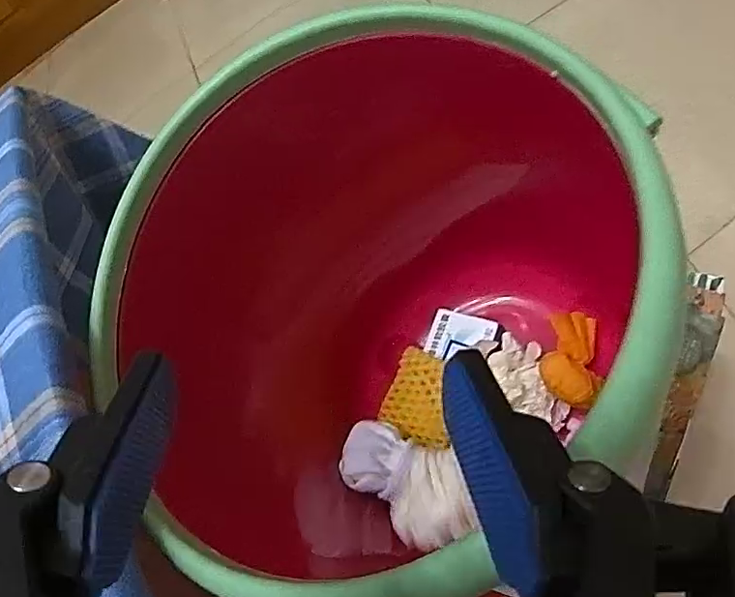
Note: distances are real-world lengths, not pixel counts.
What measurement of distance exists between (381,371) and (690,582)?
1.179 ft

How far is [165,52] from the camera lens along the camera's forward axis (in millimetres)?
1365

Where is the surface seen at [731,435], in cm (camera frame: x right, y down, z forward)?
(40.1, 16.3, 55.5)

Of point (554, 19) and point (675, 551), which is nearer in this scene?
point (675, 551)

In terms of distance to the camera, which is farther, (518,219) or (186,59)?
(186,59)

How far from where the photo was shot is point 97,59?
1525mm

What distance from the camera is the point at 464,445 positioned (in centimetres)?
10.9

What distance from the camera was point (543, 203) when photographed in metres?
0.323

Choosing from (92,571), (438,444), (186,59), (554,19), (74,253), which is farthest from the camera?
(186,59)

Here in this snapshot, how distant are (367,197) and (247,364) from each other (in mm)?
121

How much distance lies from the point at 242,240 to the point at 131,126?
1.133 metres

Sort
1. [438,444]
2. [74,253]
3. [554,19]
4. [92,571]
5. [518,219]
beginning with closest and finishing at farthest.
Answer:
[92,571] → [74,253] → [518,219] → [438,444] → [554,19]

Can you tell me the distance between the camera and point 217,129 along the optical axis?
0.277m

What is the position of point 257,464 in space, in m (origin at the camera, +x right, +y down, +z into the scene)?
(-0.059, 0.093, 0.317)

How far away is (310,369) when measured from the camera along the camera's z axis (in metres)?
0.392

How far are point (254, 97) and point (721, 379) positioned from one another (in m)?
0.587

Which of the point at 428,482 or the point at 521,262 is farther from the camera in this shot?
the point at 521,262

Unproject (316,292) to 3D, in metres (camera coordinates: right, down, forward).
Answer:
(-0.032, -0.004, 0.380)

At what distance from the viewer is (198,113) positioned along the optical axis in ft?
0.885

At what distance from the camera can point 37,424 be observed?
194 mm

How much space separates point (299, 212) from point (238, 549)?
18.7 cm

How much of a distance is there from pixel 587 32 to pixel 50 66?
1.669m

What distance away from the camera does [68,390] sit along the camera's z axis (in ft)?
0.667
